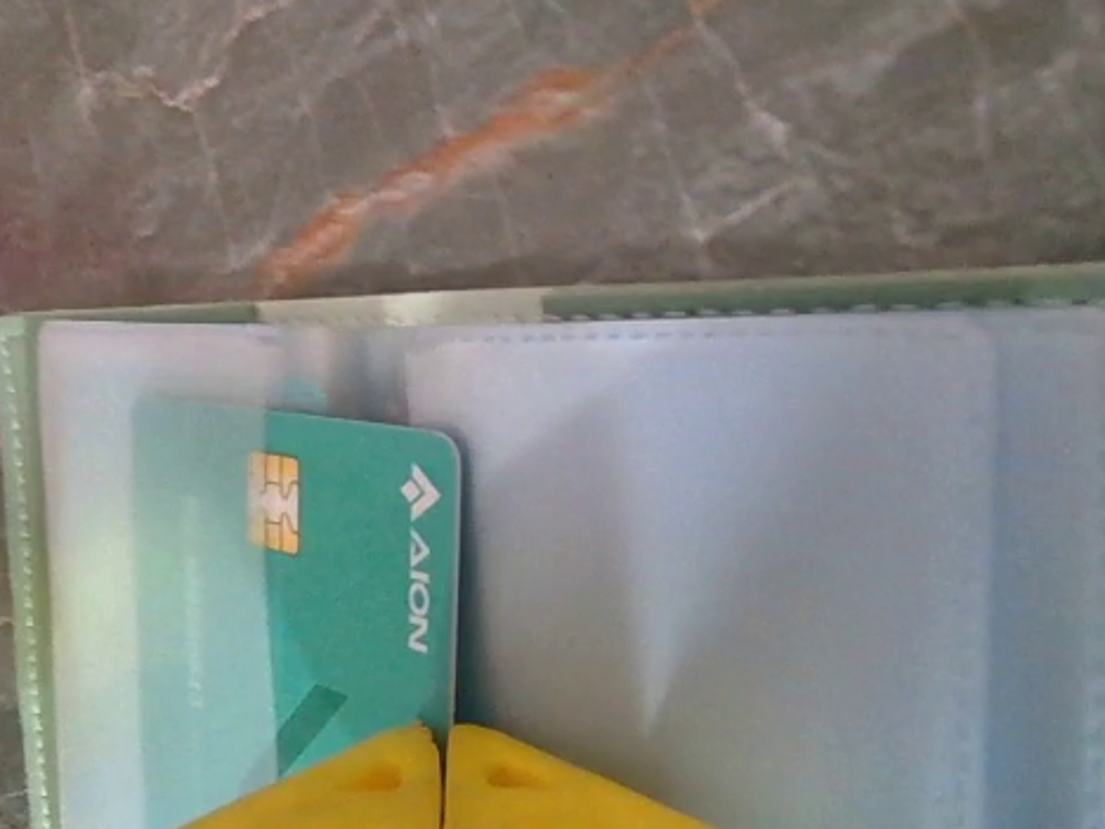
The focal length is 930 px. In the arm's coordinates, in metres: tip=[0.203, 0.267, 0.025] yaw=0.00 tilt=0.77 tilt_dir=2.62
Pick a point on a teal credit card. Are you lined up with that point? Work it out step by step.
Teal credit card: pixel (293, 532)
Where the gripper would land if it went straight down: (513, 742)
Gap right in the picture ~ -0.021 m
Gap up in the picture ~ 0.023 m
Picture right, in the arm's axes = (cos(yaw), sin(yaw)) = (cos(0.00), sin(0.00)) = (1.000, 0.000)
Picture up, in the arm's axes = (-sin(yaw), cos(yaw)) = (0.000, 1.000)
Move = gap right * picture right + gap up * picture up = -0.021 * (1.000, 0.000) + 0.023 * (0.000, 1.000) = (-0.021, 0.023) m
Goal = tip + move = (0.203, 0.267) + (-0.021, 0.023) = (0.182, 0.290) m
Length of the move = sqrt((-0.021)**2 + 0.023**2) = 0.031 m
Lined up (within 0.02 m)? 0.031 >= 0.02, so no
